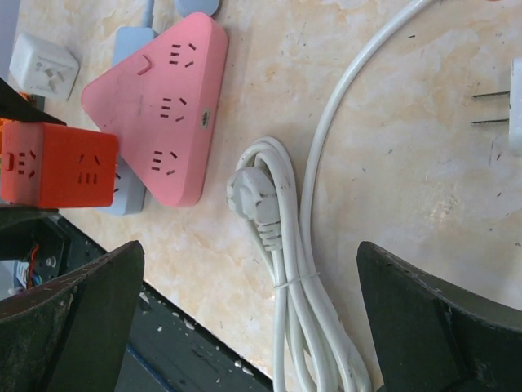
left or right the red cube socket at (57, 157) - left
